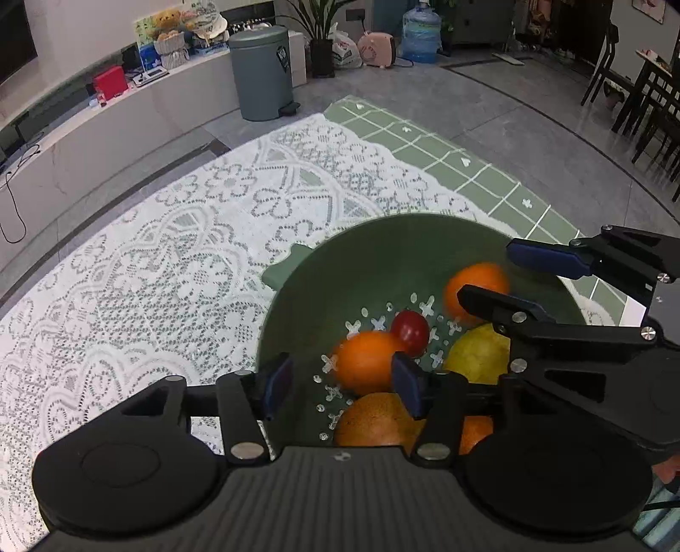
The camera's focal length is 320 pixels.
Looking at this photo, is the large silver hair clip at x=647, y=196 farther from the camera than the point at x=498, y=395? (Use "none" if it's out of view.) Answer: none
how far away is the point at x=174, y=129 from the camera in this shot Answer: Its depth is about 114.4 centimetres.
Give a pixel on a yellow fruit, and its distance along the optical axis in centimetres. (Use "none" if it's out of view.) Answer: x=480, y=353, 17.3 centimetres
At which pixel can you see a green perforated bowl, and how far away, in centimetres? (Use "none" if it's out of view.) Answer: x=374, y=251, 21.1 centimetres
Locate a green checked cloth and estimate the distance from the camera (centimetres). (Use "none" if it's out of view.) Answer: x=468, y=166, 36.7 centimetres
